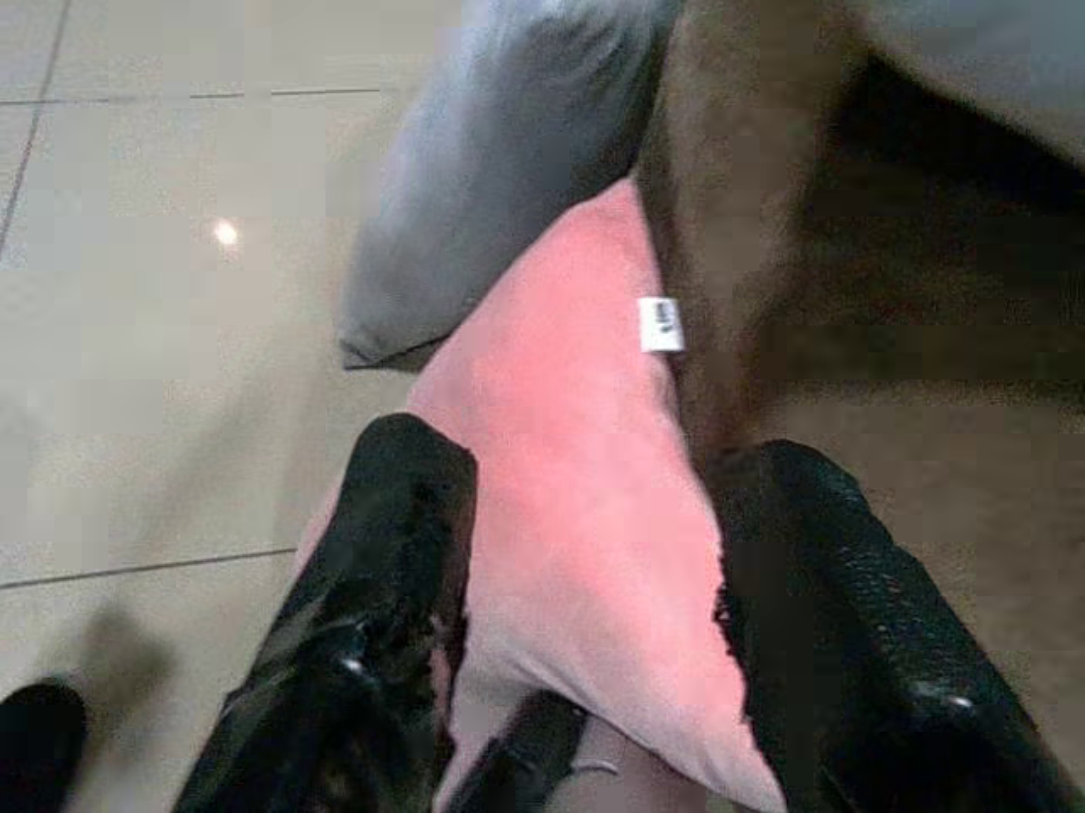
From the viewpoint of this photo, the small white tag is 29.8 cm away.
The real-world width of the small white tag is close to 1.8 cm.
